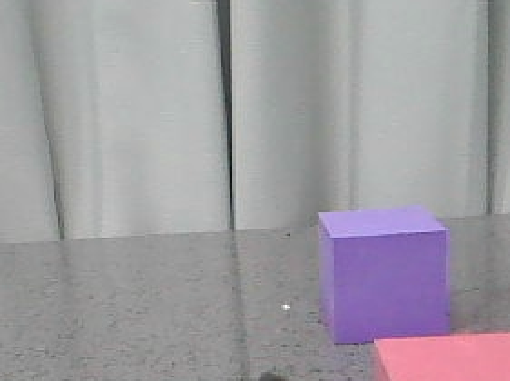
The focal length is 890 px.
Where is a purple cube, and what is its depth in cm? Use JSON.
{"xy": [382, 256], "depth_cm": 46.5}
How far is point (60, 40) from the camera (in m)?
0.703
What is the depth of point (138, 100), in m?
0.709
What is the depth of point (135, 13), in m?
0.692
